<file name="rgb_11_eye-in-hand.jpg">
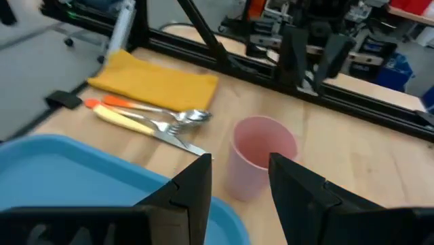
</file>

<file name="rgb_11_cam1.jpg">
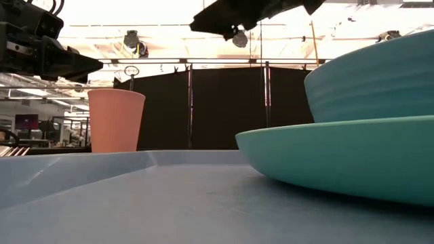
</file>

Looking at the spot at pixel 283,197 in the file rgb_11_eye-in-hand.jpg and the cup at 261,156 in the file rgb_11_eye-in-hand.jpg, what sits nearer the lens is the spot at pixel 283,197 in the file rgb_11_eye-in-hand.jpg.
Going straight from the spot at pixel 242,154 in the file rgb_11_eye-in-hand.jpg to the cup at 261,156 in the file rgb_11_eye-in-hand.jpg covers 26 mm.
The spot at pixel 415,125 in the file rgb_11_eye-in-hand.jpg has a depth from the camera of 470 mm.
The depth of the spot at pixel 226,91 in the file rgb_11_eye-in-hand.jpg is 473 mm.
